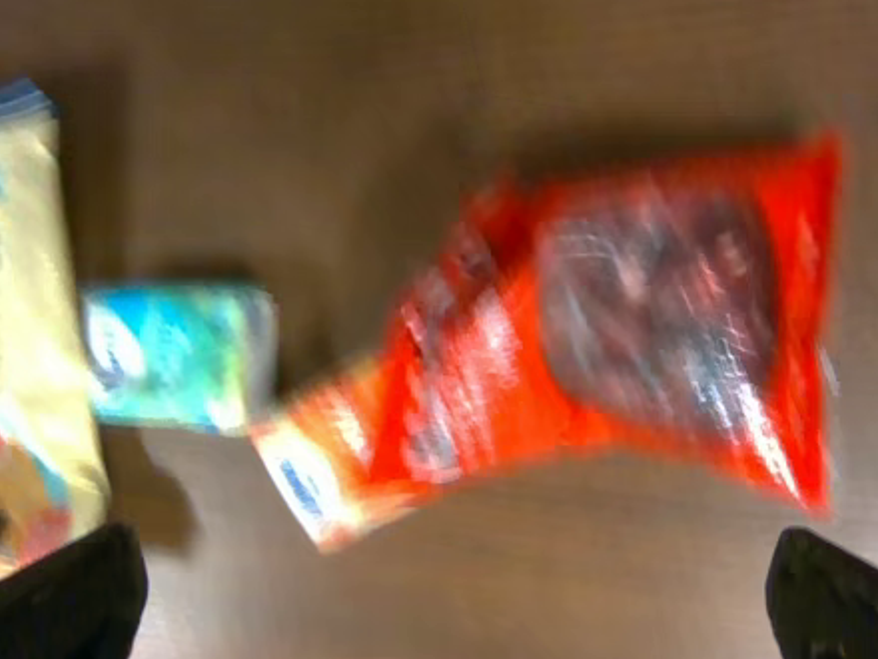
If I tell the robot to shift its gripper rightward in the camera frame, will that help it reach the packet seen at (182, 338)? No
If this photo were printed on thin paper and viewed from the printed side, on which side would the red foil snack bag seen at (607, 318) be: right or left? Right
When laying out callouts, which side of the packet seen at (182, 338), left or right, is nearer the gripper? Right
